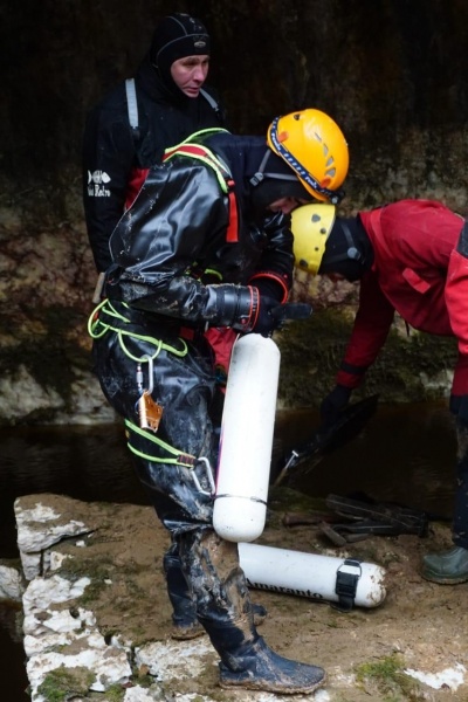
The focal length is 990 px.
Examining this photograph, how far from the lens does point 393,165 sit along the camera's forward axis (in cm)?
704

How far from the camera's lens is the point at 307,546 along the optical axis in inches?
178

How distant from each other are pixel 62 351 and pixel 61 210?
1.00 meters

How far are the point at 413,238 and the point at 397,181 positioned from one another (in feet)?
10.9

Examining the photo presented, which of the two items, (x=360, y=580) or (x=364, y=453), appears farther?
(x=364, y=453)

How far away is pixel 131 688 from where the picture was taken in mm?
3578

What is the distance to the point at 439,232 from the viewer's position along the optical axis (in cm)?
385

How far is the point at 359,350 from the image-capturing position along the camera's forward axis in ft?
15.2

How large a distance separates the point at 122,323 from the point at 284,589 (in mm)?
1416

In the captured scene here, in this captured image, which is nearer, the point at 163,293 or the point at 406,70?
the point at 163,293

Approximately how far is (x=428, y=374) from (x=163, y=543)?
303cm

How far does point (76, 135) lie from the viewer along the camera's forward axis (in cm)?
686

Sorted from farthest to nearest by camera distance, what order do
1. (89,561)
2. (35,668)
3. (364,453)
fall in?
(364,453) → (89,561) → (35,668)

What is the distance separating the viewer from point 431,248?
385 cm

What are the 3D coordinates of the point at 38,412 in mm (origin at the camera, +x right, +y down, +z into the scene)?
(-1391, 436, 7000)

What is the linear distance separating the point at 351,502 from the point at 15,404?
3074mm

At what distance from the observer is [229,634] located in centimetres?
326

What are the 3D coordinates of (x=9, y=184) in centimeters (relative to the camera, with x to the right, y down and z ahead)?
(-157, -117, 689)

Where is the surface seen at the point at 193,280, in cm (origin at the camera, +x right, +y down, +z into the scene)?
(-13, -22, 313)

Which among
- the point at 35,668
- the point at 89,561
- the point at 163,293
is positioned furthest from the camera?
the point at 89,561

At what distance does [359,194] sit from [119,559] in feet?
11.9

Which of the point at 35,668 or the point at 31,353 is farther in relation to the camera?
the point at 31,353

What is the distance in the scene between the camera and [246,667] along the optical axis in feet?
10.9
